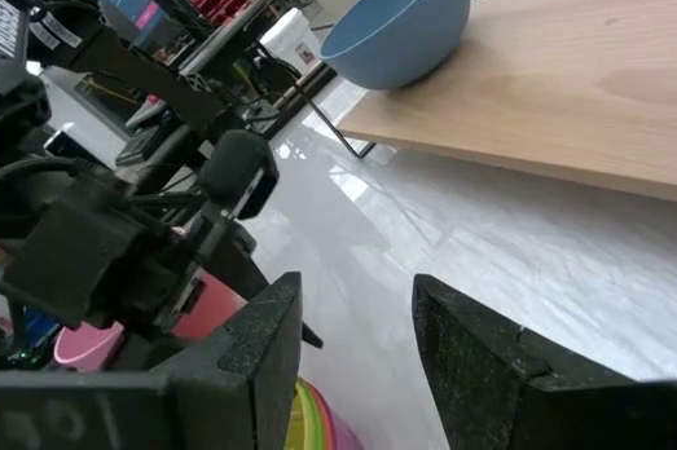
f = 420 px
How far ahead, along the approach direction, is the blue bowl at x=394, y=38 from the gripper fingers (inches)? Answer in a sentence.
For the fingertips to be even with the blue bowl, the arm must advance 10.4 inches.
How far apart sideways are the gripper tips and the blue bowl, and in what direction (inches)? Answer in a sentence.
With respect to the gripper tips, the lateral displacement of the blue bowl is 1.9 inches to the right.
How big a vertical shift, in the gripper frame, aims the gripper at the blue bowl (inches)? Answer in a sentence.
In the wrist camera image, the vertical offset of the blue bowl from the gripper's pointing line is 2.9 inches up.
